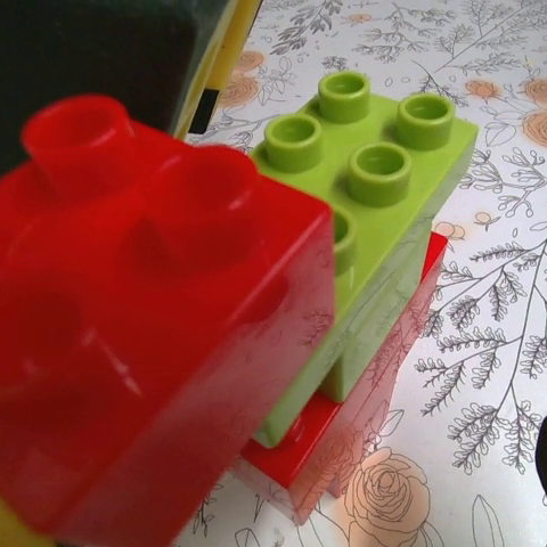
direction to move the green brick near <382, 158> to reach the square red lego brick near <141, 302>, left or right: left
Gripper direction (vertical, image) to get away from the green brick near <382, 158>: down.
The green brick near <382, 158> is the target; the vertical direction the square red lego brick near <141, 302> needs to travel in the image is up.
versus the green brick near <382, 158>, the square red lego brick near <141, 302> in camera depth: closer
